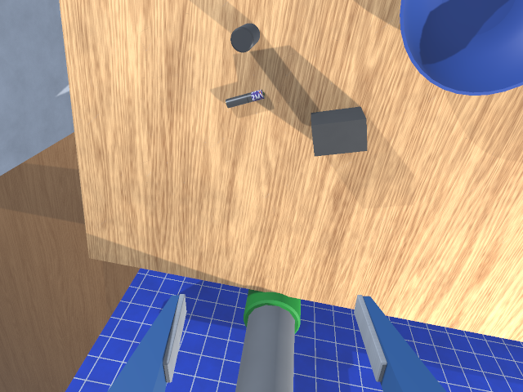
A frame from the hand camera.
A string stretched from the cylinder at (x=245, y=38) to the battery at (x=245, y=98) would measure 8.0 cm.
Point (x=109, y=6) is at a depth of 38.5 cm.
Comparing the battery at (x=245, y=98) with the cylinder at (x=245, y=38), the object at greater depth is the battery.
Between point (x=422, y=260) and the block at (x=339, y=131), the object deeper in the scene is point (x=422, y=260).
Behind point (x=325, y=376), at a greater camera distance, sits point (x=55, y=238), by 75.5 cm.
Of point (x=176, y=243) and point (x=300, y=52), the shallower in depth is point (x=300, y=52).
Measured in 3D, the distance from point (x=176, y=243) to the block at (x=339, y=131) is 29.4 cm.
